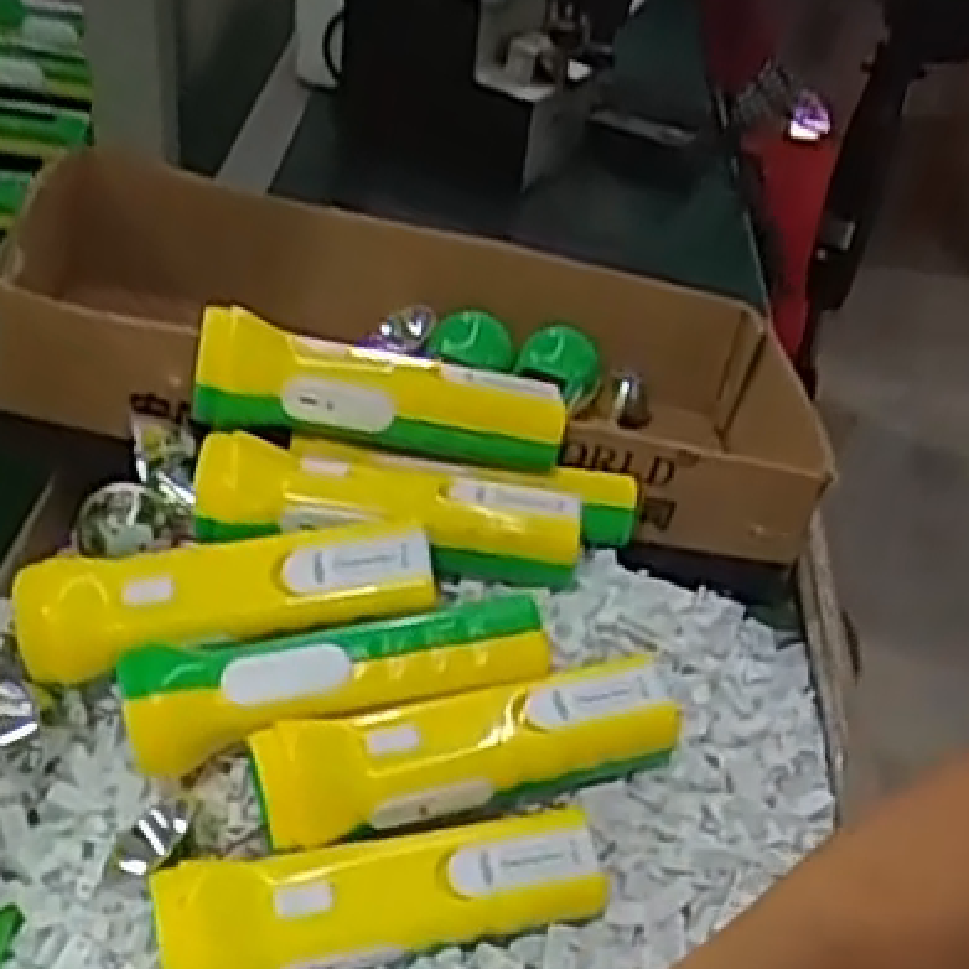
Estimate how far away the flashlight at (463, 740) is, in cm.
53.9
